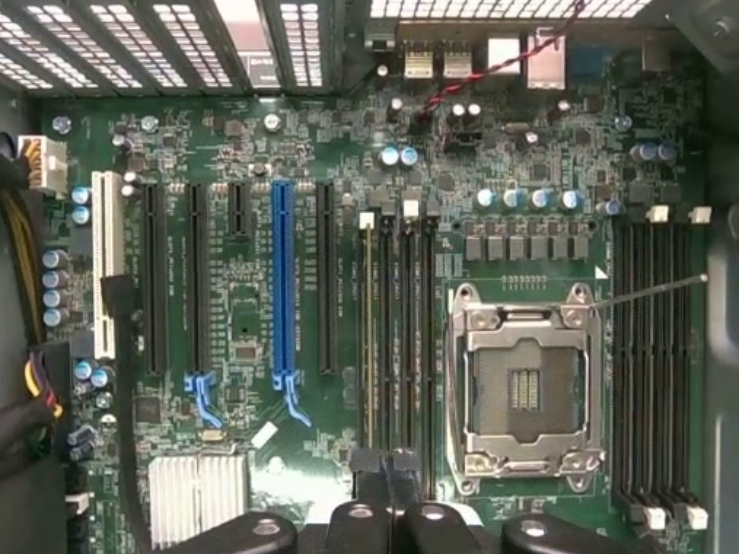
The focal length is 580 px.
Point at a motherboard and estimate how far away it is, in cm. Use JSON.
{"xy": [369, 270], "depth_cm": 27.4}
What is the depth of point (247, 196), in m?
0.27
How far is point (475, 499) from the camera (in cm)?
28.1
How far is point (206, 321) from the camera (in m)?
0.27
